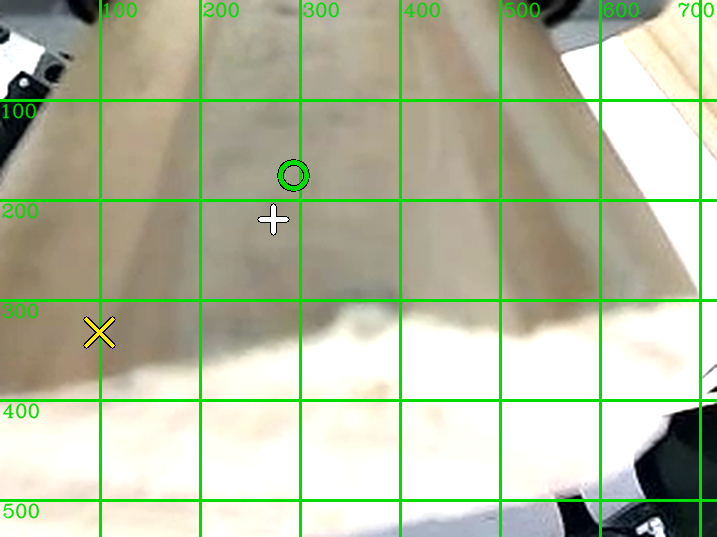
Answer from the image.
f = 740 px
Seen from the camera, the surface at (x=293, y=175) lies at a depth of 5.4 centimetres.
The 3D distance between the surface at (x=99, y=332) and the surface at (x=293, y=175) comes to 1.7 centimetres.
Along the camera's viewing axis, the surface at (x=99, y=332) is 4.9 centimetres out.
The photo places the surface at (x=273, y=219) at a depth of 5.2 centimetres.
